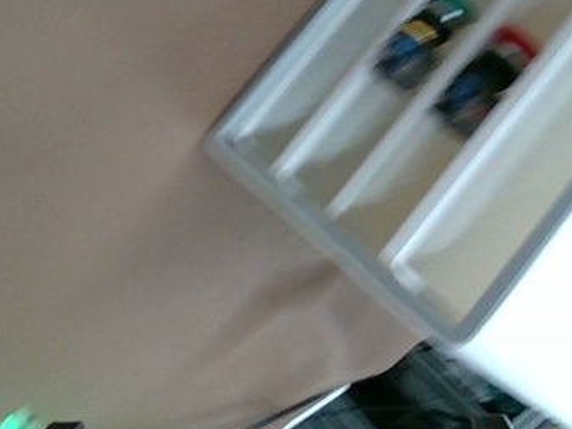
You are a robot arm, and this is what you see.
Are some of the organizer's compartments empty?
Yes, some of its compartments have nothing visible in them.
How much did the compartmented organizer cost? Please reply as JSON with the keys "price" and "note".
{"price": null, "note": "The price can't be told from the photo."}
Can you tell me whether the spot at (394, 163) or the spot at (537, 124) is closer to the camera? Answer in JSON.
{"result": "spot at (537, 124)"}
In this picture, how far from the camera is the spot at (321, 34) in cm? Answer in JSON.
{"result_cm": 52.0}
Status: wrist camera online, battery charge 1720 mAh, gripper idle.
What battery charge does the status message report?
The status message reports a battery charge of 1720 mAh.
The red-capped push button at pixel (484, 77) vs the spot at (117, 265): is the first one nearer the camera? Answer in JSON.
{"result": true}
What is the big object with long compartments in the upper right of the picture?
A divided storage tray
